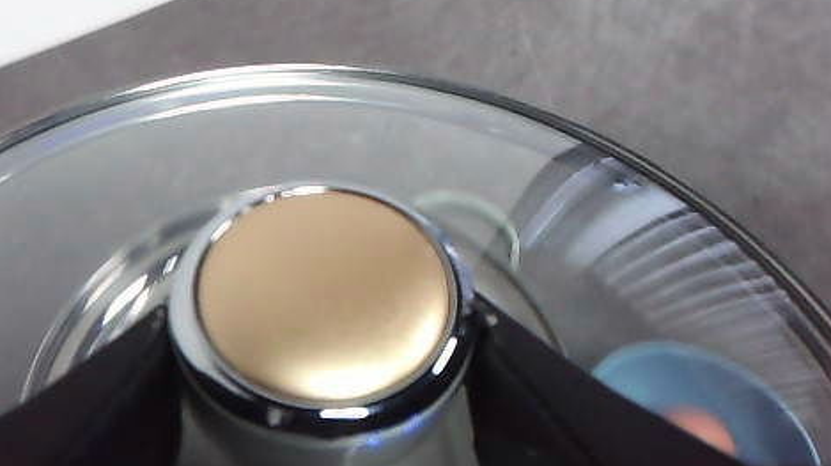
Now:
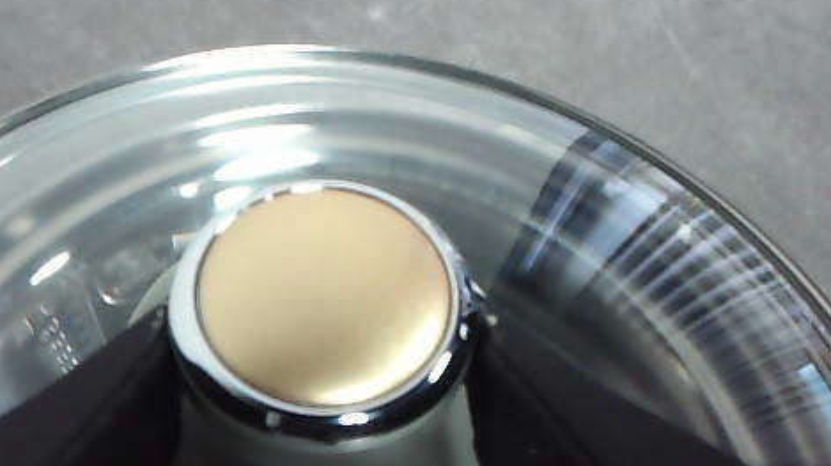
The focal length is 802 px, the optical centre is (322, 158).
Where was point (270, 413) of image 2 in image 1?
moved
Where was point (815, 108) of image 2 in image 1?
hidden
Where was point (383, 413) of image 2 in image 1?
moved
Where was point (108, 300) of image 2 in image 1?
hidden
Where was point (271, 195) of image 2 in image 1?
moved
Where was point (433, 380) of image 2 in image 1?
moved
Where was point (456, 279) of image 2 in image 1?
moved
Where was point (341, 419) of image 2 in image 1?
moved
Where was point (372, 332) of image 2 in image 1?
moved
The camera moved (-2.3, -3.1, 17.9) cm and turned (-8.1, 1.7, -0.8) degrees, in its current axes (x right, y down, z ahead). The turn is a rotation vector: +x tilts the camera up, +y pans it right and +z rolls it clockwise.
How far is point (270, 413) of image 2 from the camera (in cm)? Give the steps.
Match in image 1: it moved, so can't triangulate
Depth by eye ≈ 9.9 cm
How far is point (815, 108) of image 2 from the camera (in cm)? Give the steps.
Match in image 1: hidden, so can't triangulate
Depth by eye ≈ 45.2 cm
